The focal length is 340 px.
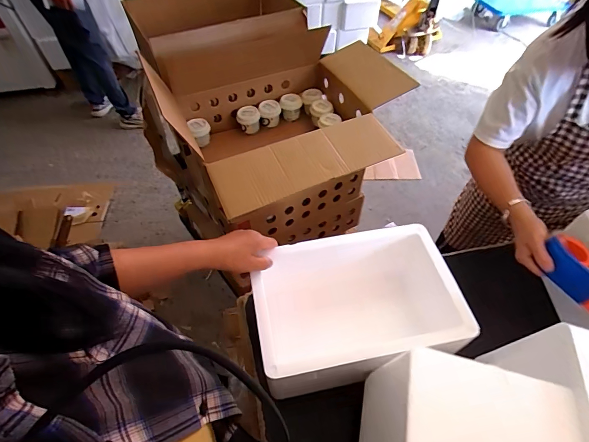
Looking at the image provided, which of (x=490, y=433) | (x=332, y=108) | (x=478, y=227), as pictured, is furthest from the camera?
(x=478, y=227)

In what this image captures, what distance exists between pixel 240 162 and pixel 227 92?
351 mm

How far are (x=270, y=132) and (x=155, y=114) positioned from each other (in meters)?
0.392

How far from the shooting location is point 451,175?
2.073 meters

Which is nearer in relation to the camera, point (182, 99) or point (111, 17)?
point (182, 99)

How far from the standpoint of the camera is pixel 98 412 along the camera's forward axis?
0.230m

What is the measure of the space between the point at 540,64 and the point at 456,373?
2.027 ft

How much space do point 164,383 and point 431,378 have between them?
302mm

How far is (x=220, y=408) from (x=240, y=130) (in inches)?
35.19

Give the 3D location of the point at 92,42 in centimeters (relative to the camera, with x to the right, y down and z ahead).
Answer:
(-128.4, -113.5, 218.1)

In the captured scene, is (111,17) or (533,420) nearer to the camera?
(533,420)

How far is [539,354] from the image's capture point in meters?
0.475

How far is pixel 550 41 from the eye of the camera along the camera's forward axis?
24.92 inches

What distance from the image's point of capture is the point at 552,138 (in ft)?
2.543

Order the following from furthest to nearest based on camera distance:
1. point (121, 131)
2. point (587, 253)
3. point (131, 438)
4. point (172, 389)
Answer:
point (121, 131) → point (587, 253) → point (172, 389) → point (131, 438)

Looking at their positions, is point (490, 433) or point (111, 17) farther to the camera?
point (111, 17)

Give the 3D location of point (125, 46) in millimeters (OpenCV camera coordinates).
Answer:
(-1135, -1167, 2293)

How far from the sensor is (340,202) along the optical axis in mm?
1081

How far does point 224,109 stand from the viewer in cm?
103.7

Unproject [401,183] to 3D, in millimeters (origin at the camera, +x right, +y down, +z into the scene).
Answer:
(670, -235, 2139)

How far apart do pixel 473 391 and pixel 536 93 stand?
61.5cm

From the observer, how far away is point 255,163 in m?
0.765

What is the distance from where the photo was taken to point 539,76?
2.219 feet
